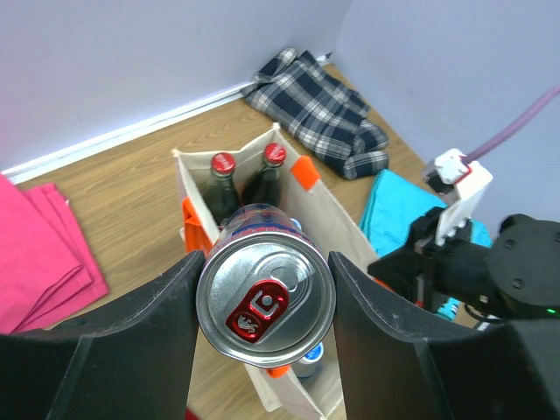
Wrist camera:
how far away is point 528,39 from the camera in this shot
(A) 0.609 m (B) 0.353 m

A

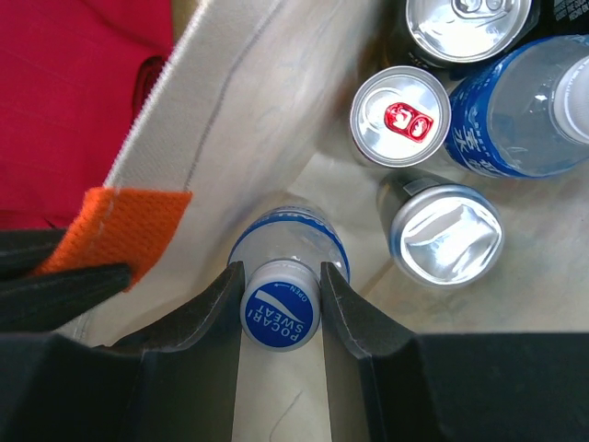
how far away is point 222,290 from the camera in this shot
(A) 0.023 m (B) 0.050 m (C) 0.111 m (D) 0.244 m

C

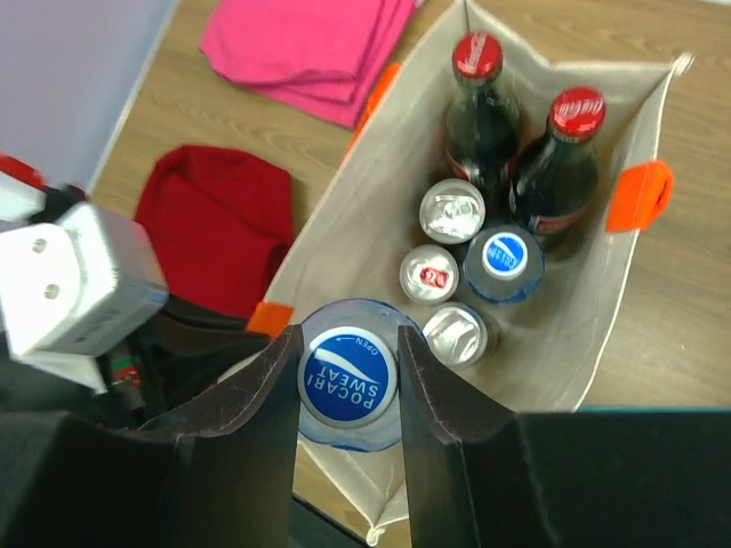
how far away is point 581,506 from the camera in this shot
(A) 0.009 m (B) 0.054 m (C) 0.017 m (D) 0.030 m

D

